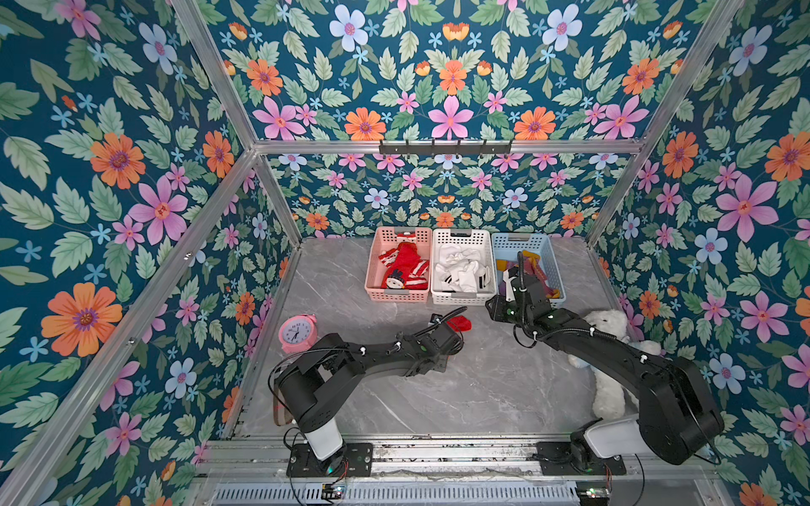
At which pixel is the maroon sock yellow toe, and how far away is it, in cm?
(531, 260), 107.2 cm
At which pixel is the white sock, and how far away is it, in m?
(460, 269), 1.051 m
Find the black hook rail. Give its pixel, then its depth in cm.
(485, 148), 91.9 cm
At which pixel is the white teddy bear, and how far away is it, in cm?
(611, 397), 79.2 cm
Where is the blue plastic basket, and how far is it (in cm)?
(540, 261), 115.1 cm
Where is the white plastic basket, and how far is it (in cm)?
(463, 262), 108.9 cm
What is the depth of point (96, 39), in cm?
52.8
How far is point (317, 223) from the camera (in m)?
1.210
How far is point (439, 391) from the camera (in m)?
0.859
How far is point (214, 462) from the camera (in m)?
0.762
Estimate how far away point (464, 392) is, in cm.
86.4
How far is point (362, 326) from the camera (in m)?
0.988
